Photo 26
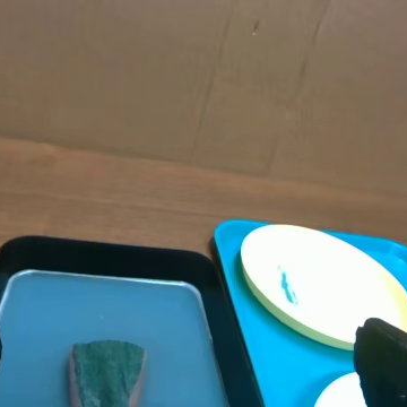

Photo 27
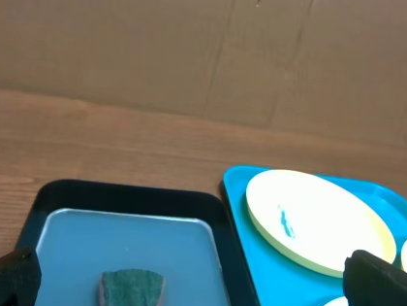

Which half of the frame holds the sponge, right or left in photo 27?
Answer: left
